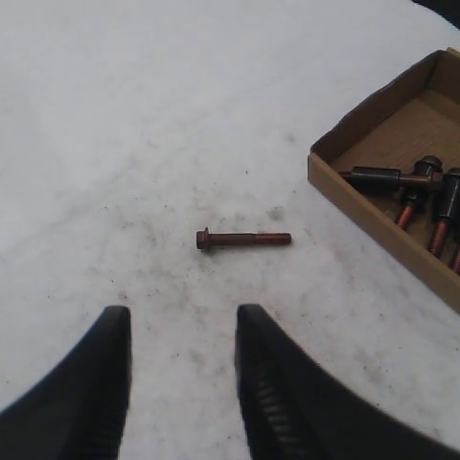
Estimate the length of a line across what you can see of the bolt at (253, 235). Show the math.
Actual size ≈ 7.2 cm
Endpoints: (197, 240), (288, 233)
Apparent size = √((288 − 197)² + (240 − 233)²) = 91 px
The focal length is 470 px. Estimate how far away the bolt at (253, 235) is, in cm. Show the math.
Depth = focal length × actual size ÷ apparent size = 470 × 7.2 ÷ 91 = 37.2 cm
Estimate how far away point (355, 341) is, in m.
0.329
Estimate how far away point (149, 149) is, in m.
0.431
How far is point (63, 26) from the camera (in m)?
0.527
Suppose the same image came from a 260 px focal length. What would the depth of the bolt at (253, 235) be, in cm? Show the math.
Depth = focal length × actual size ÷ apparent size = 260 × 7.2 ÷ 91 = 20.6 cm
